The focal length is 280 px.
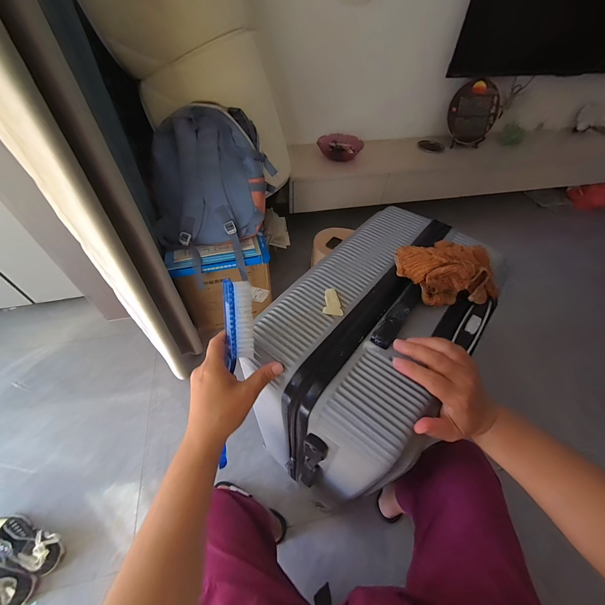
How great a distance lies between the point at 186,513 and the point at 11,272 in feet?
4.536

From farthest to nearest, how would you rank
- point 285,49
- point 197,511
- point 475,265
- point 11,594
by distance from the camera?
point 285,49 → point 11,594 → point 475,265 → point 197,511

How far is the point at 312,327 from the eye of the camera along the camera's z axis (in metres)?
0.387

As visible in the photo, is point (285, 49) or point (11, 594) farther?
point (285, 49)

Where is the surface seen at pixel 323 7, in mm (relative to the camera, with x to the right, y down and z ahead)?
(87, -1214, 1163)

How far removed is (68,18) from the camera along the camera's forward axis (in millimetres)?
557

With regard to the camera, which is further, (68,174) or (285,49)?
(285,49)

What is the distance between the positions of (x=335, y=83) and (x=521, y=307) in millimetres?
1479

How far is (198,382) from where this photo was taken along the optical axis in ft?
1.005

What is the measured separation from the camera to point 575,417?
1300mm

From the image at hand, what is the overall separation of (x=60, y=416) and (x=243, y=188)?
1.194 metres

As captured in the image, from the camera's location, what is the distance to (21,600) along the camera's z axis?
0.723 metres

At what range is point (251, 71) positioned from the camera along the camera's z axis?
1.043 m

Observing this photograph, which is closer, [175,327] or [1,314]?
[175,327]

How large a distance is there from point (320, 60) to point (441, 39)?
0.535 metres

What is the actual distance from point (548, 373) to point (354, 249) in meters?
1.438

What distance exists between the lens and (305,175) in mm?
1428

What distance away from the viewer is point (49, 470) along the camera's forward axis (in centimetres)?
97.1

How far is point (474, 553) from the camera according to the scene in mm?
426

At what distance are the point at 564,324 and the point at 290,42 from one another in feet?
5.944

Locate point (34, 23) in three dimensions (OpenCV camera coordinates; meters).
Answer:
(-0.398, -0.414, 0.419)

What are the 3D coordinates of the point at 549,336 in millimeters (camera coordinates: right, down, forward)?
(1227, 168, 1405)

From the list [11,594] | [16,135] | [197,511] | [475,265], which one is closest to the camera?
[197,511]
